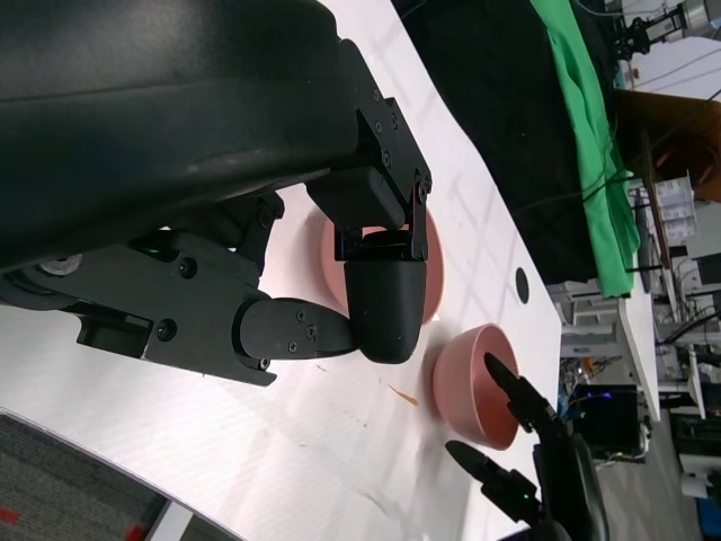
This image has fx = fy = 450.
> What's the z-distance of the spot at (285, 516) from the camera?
28.0 centimeters
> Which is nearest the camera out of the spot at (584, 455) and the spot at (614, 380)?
The spot at (584, 455)
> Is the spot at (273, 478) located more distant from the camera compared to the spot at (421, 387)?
No
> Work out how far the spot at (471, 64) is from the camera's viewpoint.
74.4 centimeters
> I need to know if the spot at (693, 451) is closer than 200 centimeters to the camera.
No
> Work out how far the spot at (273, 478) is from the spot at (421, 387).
18.6 centimeters
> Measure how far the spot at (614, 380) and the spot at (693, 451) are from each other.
150.7 centimeters
